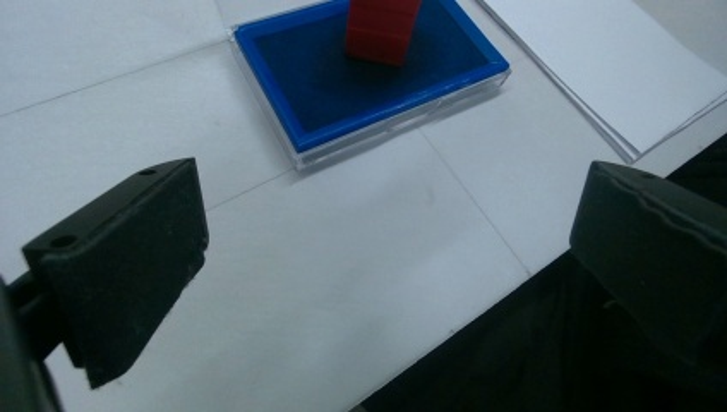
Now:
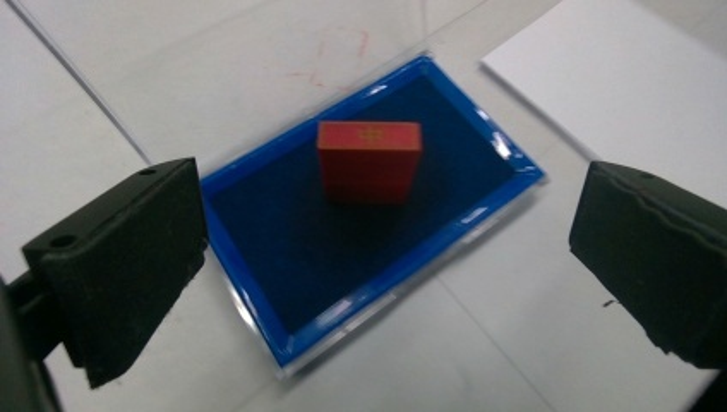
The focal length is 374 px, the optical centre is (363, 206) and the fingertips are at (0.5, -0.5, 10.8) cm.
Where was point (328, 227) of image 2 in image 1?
[343, 72]
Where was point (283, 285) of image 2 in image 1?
[305, 102]
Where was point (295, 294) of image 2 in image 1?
[314, 108]
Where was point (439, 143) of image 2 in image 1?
[433, 33]
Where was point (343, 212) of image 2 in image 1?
[356, 64]
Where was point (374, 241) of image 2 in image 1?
[377, 86]
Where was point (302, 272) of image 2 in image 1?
[321, 96]
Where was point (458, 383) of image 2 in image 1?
[425, 196]
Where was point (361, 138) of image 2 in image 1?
out of view
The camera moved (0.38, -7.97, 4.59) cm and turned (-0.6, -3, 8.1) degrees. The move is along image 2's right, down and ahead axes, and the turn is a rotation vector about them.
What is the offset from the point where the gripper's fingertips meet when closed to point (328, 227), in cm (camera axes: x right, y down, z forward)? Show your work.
Match in image 1: (343, 72)
Lens distortion: small
With the camera's turn undone = (343, 72) rotated by (0.6, 3, -8.1) degrees = (344, 71)
Parallax in y = 71 - 227 = -156 px
Pixels from centre = 71 - 206 = -135 px
Depth = (focal length * move down - pixels from centre * move ahead) / parallax = (374 * (-7.97) - (-135) * 4.59) / (-156) = (-2980.78 - (-619.65)) / (-156) = -2361.13 / (-156) = 15.1 cm
Right of the camera = (x - centre x) * depth / focal length = (328 - 363) * 15.1 / 374 = -1.4 cm
Down from the camera = (y - centre y) * depth / focal length = (227 - 206) * 15.1 / 374 = 0.8 cm
Offset = (right, down, depth) - fingertips = (-1.4, 0.8, 15.1) - (0.5, -0.5, 10.8) = (-1.9, 1.3, 4.3) cm
Would the fingertips close on that exact spot? no
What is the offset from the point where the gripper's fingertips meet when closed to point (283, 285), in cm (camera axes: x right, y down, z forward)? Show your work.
Match in image 1: (305, 102)
Lens distortion: small
With the camera's turn undone = (305, 102) rotated by (0.6, 3, -8.1) degrees = (310, 106)
Parallax in y = 106 - 285 = -179 px
Pixels from centre = 106 - 206 = -100 px
Depth = (focal length * move down - pixels from centre * move ahead) / parallax = (374 * (-7.97) - (-100) * 4.59) / (-179) = (-2980.78 - (-459)) / (-179) = -2521.78 / (-179) = 14.1 cm
Right of the camera = (x - centre x) * depth / focal length = (283 - 363) * 14.1 / 374 = -3.0 cm
Down from the camera = (y - centre y) * depth / focal length = (285 - 206) * 14.1 / 374 = 3.0 cm
Offset = (right, down, depth) - fingertips = (-3.0, 3.0, 14.1) - (0.5, -0.5, 10.8) = (-3.5, 3.5, 3.3) cm
Would the fingertips close on that exact spot? no
